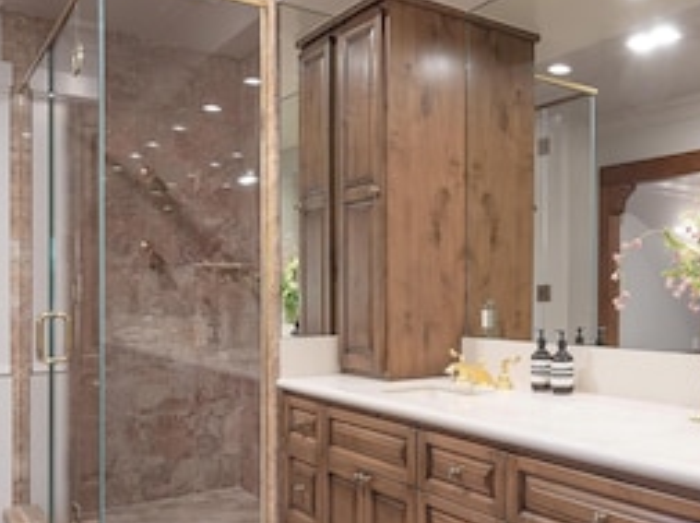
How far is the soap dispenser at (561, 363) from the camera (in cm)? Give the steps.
Opposite edges: (563, 331), (563, 394)
Actual span ≈ 20.9 cm
Span in pixels = 394 − 331 = 63 px
Focal length ≈ 770 px
Distance from the camera = focal length × actual span / span in pixels = 770 × 20.9 / 63 = 255.4 cm
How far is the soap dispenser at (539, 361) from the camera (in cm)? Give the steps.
Opposite edges: (540, 330), (540, 392)
Actual span ≈ 21.1 cm
Span in pixels = 392 − 330 = 62 px
Distance from the camera = focal length × actual span / span in pixels = 770 × 21.1 / 62 = 262.0 cm
